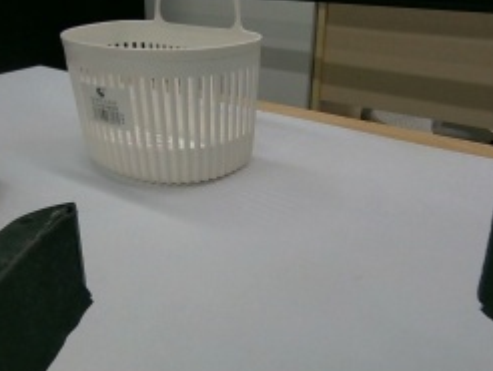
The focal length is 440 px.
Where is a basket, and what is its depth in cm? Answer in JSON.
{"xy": [163, 77], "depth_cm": 28.5}
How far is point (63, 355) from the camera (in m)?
0.187
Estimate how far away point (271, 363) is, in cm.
18.5
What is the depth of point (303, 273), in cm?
23.9
